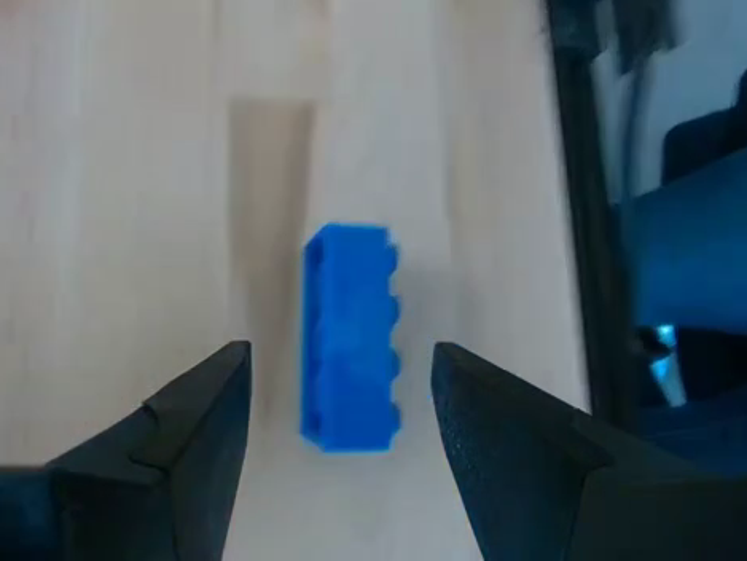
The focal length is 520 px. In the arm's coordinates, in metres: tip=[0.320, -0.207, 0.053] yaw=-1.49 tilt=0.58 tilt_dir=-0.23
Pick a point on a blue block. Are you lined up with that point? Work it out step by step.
Blue block: at (349, 338)
Going straight down, the gripper lands at: (312, 372)
Offset right in the picture ≈ 0.011 m
Offset up in the picture ≈ 0.010 m
Picture right, in the arm's axes = (cos(yaw), sin(yaw)) = (cos(-1.49), sin(-1.49)) = (0.081, -0.997)
Picture up, in the arm's axes = (-sin(yaw), cos(yaw)) = (0.997, 0.081)
Move = offset right · picture right + offset up · picture up = 0.011 · (0.081, -0.997) + 0.010 · (0.997, 0.081) = (0.011, -0.010) m
New position = tip + move = (0.320, -0.207) + (0.011, -0.010) = (0.331, -0.217) m
Distance to move = √(0.011² + (-0.010)²) = 0.015 m
Lined up (within 0.02 m)? 0.015 < 0.02, so yes
